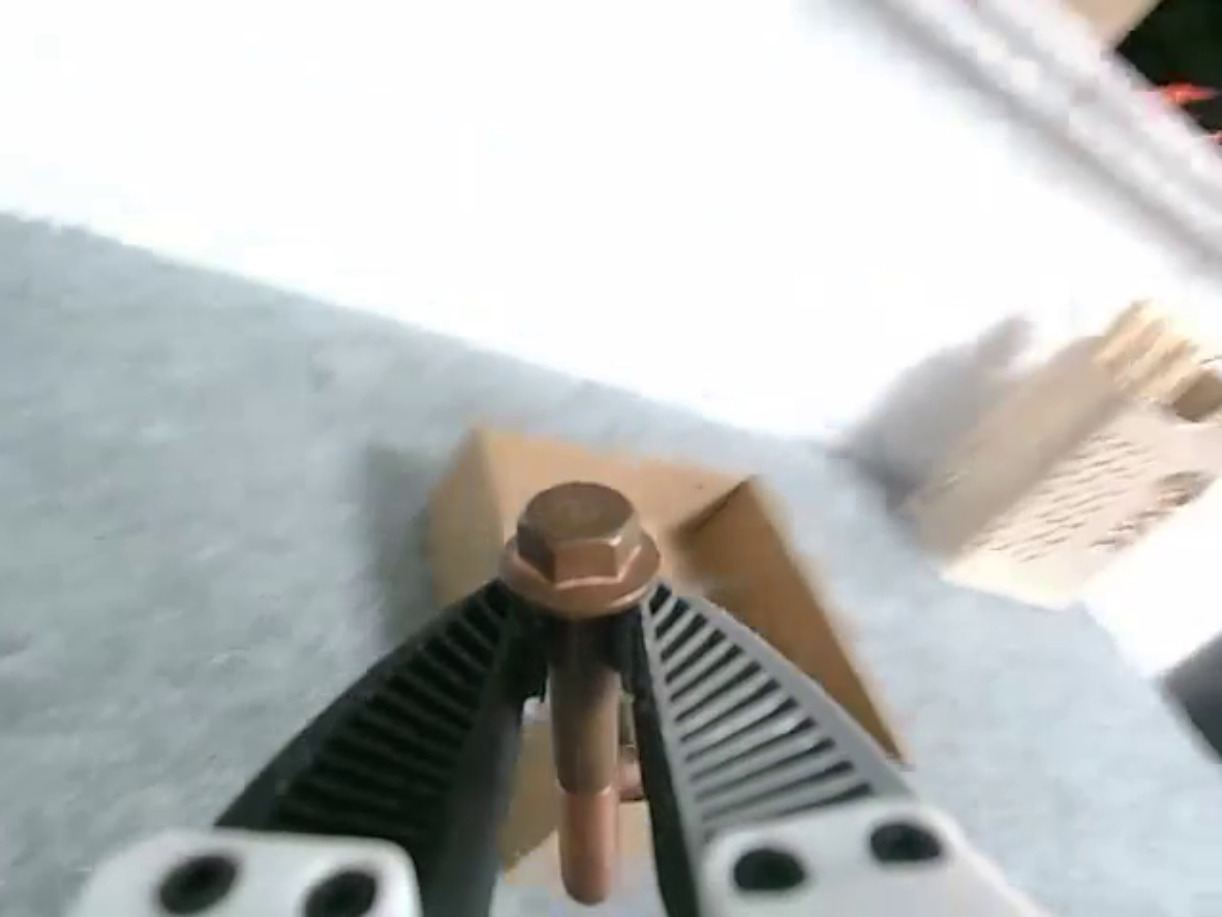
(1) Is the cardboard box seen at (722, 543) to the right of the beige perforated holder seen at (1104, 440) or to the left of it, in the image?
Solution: Left.
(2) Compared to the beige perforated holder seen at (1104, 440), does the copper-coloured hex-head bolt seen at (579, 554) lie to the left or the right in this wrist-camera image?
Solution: Left.
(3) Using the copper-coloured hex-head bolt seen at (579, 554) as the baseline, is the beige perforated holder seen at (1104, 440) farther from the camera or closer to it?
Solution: Farther.
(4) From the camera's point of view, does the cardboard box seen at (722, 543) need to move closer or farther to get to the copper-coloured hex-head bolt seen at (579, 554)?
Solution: Closer.
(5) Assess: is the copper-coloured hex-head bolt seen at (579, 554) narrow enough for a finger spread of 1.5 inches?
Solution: Yes.
